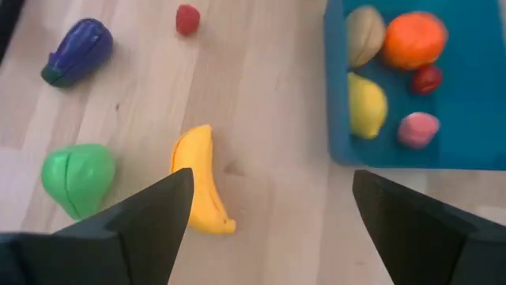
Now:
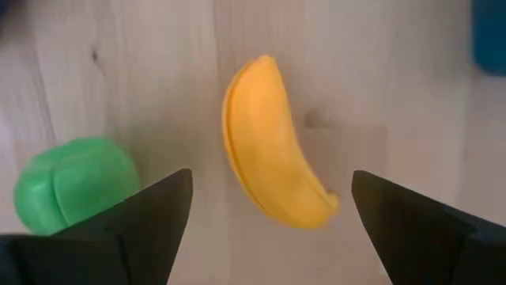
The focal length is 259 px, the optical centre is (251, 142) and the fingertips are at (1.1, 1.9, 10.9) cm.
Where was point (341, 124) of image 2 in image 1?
[248, 175]
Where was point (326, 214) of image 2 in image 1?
[225, 229]
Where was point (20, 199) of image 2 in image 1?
[46, 165]
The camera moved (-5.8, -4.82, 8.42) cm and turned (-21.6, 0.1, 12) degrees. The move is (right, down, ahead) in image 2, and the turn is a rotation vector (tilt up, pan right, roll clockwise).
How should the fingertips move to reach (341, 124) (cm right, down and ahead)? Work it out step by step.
In image 1: (248, 175)
Lens distortion: small
Corrected for the turn = (248, 175) rotated by (21.6, -0.1, -12) degrees = (244, 76)
Disparity in x = 244 - 341 = -97 px
Pixels from centre = 244 - 251 = -7 px
Depth = (focal length * move right - pixels from centre * move ahead) / disparity = (259 * (-5.8) - (-7) * 8.42) / (-97) = (-1502.2 - (-58.94)) / (-97) = -1443.26 / (-97) = 14.9 cm
Right of the camera = (x - centre x) * depth / focal length = (341 - 251) * 14.9 / 259 = 5.2 cm
Down from the camera = (y - centre y) * depth / focal length = (124 - 142) * 14.9 / 259 = -1.0 cm
From the fingertips = (right, down, depth) - fingertips = (5.2, -1.0, 14.9) - (1.1, 1.9, 10.9) = (4.1, -2.9, 4.0) cm
Between the fingers? no
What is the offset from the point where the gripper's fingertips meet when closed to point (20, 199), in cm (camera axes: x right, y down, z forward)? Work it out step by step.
In image 1: (46, 165)
Lens distortion: small
Corrected for the turn = (46, 165) rotated by (21.6, -0.1, -12) degrees = (43, 110)
Disparity in y = 110 - 199 = -89 px
Pixels from centre = 110 - 142 = -32 px
Depth = (focal length * move down - pixels from centre * move ahead) / disparity = (259 * (-4.82) - (-32) * 8.42) / (-89) = (-1248.38 - (-269.44)) / (-89) = -978.94 / (-89) = 11.0 cm
Right of the camera = (x - centre x) * depth / focal length = (20 - 251) * 11.0 / 259 = -9.8 cm
Down from the camera = (y - centre y) * depth / focal length = (199 - 142) * 11.0 / 259 = 2.4 cm
From the fingertips = (right, down, depth) - fingertips = (-9.8, 2.4, 11.0) - (1.1, 1.9, 10.9) = (-10.9, 0.5, 0.1) cm
Between the fingers? no
